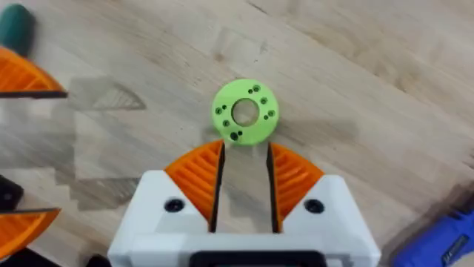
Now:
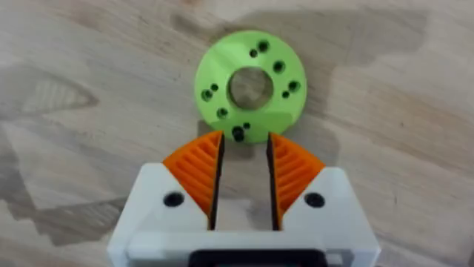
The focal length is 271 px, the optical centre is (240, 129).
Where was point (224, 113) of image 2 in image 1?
[227, 123]
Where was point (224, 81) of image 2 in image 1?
[230, 104]
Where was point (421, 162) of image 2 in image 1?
[347, 177]
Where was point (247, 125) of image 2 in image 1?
[240, 133]
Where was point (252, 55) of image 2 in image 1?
[249, 92]
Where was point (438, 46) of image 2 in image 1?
[355, 106]
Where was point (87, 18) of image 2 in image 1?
[154, 58]
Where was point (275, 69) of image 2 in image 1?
[261, 102]
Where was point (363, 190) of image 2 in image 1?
hidden
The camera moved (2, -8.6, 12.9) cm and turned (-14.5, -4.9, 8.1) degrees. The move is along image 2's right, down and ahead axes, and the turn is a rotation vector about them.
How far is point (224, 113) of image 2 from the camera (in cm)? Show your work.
Match in image 1: (227, 123)
Lens distortion: small
Corrected for the turn = (227, 123) rotated by (14.5, 4.9, -8.1) degrees = (244, 53)
Disparity in y = 53 - 113 = -60 px
Pixels from centre = 53 - 129 = -76 px
Depth = (focal length * move down - pixels from centre * move ahead) / disparity = (271 * (-8.6) - (-76) * 12.9) / (-60) = (-2330.6 - (-980.4)) / (-60) = -1350.2 / (-60) = 22.5 cm
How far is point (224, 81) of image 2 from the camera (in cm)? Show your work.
Match in image 1: (230, 104)
Lens distortion: small
Corrected for the turn = (230, 104) rotated by (14.5, 4.9, -8.1) degrees = (245, 32)
Disparity in y = 32 - 81 = -49 px
Pixels from centre = 32 - 129 = -97 px
Depth = (focal length * move down - pixels from centre * move ahead) / disparity = (271 * (-8.6) - (-97) * 12.9) / (-49) = (-2330.6 - (-1251.3)) / (-49) = -1079.3 / (-49) = 22.0 cm
